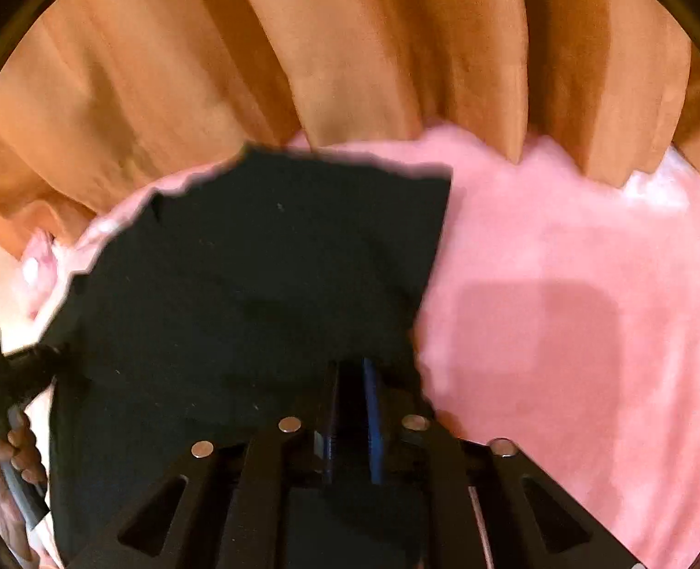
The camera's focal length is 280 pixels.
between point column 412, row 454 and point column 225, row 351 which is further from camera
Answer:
point column 225, row 351
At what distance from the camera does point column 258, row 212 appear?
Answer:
roughly 177 millimeters
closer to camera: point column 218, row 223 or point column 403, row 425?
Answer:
point column 403, row 425
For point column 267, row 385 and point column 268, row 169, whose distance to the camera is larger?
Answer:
point column 268, row 169
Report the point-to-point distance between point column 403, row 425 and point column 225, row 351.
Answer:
roughly 105 millimeters
